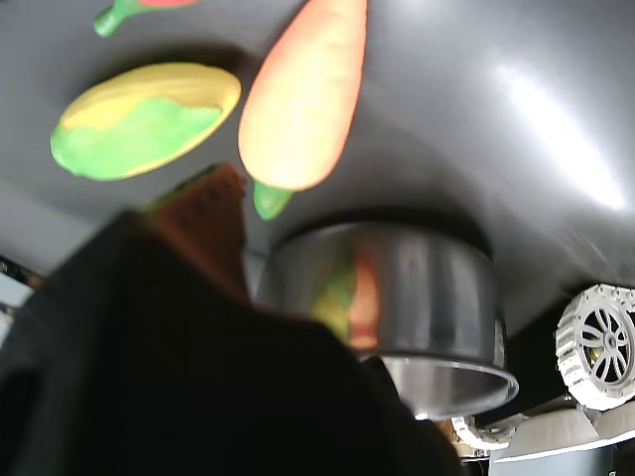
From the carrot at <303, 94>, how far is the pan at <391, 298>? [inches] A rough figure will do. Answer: Roughly 5 inches in a straight line.
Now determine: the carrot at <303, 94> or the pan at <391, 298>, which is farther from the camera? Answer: I'd go with the pan.
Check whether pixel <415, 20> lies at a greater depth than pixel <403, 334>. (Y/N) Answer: N
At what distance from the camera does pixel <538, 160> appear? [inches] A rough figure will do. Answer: It's 9 inches away.
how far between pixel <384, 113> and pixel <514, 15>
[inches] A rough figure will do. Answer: About 3 inches.
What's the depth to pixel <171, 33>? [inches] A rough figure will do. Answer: Its depth is about 7 inches.
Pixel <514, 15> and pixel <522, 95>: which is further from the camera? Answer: Pixel <522, 95>, it's more distant.
